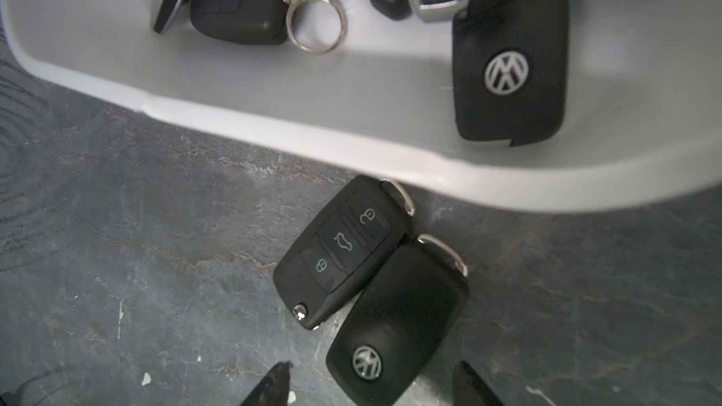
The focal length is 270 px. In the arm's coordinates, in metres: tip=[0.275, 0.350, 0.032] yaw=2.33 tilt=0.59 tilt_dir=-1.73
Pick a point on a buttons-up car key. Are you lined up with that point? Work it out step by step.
Buttons-up car key: pixel (343, 250)
Where the gripper would land: (379, 359)
Error right in the picture ≈ -0.015 m
Error up in the picture ≈ 0.038 m
Picture right, in the arm's axes = (cos(yaw), sin(yaw)) = (cos(2.33), sin(2.33)) = (-0.688, 0.725)
Picture up, in the arm's axes = (-sin(yaw), cos(yaw)) = (-0.725, -0.688)
Move = error right × picture right + error up × picture up = -0.015 × (-0.688, 0.725) + 0.038 × (-0.725, -0.688) = (-0.017, -0.037) m
Target = tip + move = (0.275, 0.350) + (-0.017, -0.037) = (0.258, 0.313) m
Length of the move = √((-0.017)² + (-0.037)²) = 0.041 m
Lined up (within 0.02 m)? 0.041 ≥ 0.02, so no
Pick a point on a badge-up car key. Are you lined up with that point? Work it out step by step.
Badge-up car key: pixel (397, 328)
Where the gripper would land: (379, 359)
Error right in the picture ≈ 0.007 m
Error up in the picture ≈ 0.012 m
Picture right, in the arm's axes = (cos(yaw), sin(yaw)) = (cos(2.33), sin(2.33)) = (-0.688, 0.725)
Picture up, in the arm's axes = (-sin(yaw), cos(yaw)) = (-0.725, -0.688)
Move = error right × picture right + error up × picture up = 0.007 × (-0.688, 0.725) + 0.012 × (-0.725, -0.688) = (-0.014, -0.003) m
Target = tip + move = (0.275, 0.350) + (-0.014, -0.003) = (0.261, 0.347) m
Length of the move = √((-0.014)² + (-0.003)²) = 0.014 m
Lined up (within 0.02 m)? 0.014 < 0.02, so yes
